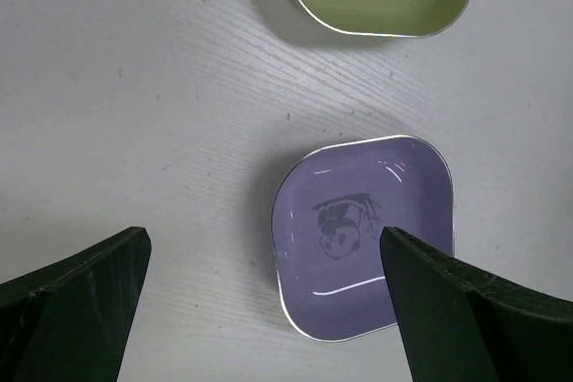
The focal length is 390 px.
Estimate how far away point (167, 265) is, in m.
0.267
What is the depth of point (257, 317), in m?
0.295
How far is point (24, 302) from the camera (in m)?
0.079
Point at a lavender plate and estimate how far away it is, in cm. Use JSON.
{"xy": [350, 191], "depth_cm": 30.0}
